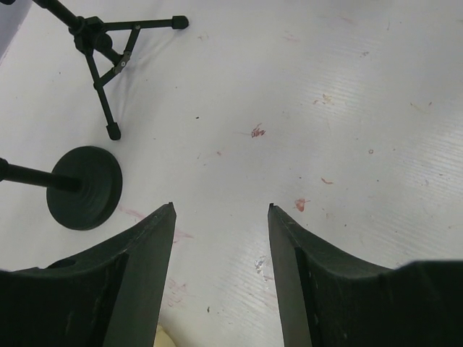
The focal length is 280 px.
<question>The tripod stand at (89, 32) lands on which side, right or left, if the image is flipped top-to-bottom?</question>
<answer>Left</answer>
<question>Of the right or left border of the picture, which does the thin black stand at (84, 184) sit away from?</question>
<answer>Right</answer>
